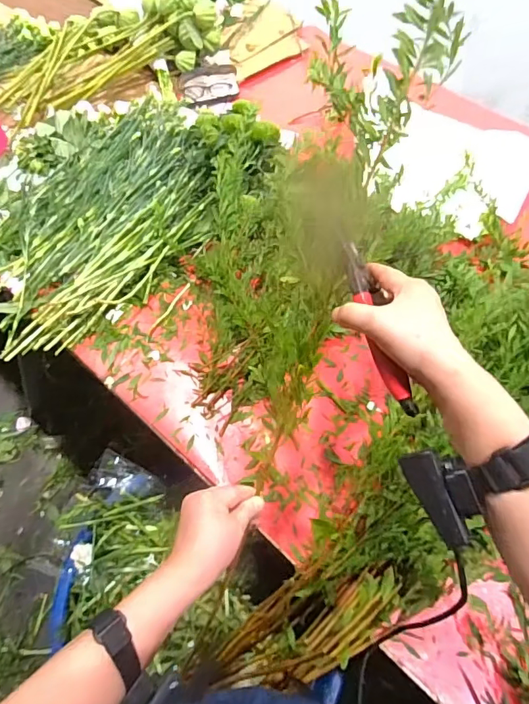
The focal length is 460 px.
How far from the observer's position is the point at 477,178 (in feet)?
3.534

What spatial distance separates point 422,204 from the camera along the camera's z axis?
3.217 feet

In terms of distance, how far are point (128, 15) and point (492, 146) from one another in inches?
42.76

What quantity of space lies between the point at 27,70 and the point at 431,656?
5.156 ft

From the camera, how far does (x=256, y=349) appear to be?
793mm

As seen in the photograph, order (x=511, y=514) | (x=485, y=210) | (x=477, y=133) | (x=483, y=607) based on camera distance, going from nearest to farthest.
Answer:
1. (x=511, y=514)
2. (x=483, y=607)
3. (x=485, y=210)
4. (x=477, y=133)

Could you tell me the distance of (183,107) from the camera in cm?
109.7

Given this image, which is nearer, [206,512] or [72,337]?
[206,512]

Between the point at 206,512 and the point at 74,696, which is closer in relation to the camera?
the point at 74,696

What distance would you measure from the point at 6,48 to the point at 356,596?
1.637m

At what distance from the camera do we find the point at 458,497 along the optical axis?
373 millimetres

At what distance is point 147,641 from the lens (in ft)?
1.402

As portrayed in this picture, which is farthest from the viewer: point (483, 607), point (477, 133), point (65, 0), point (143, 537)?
point (65, 0)

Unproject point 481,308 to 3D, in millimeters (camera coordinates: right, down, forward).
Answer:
(321, -71, 704)

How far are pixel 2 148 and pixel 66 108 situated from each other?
0.617 feet

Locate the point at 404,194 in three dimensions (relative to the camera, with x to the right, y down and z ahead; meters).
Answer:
(0.327, -0.379, 1.071)

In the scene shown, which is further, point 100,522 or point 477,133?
point 477,133

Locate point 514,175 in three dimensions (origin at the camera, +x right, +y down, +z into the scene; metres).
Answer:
(0.569, -0.412, 1.059)

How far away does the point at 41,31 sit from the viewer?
1.270 meters

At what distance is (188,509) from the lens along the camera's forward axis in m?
0.514

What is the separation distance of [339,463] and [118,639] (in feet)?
1.385

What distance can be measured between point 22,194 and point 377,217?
0.725 m

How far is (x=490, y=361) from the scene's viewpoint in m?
0.747
